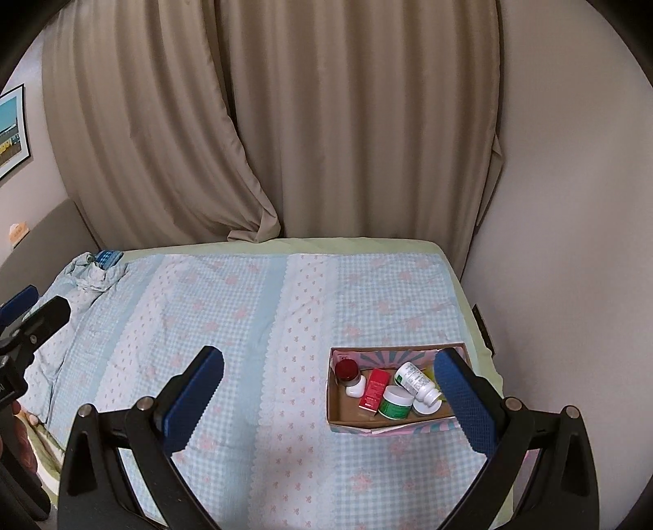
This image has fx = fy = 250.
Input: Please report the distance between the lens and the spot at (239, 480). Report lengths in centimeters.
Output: Approx. 37.1 cm
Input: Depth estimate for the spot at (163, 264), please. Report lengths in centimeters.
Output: Approx. 90.5 cm
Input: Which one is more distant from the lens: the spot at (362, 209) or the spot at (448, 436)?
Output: The spot at (362, 209)
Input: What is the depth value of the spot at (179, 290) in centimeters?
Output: Approx. 79.7 cm
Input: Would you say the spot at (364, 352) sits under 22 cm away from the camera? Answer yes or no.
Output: No
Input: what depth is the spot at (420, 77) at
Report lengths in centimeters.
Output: Approx. 58.4 cm
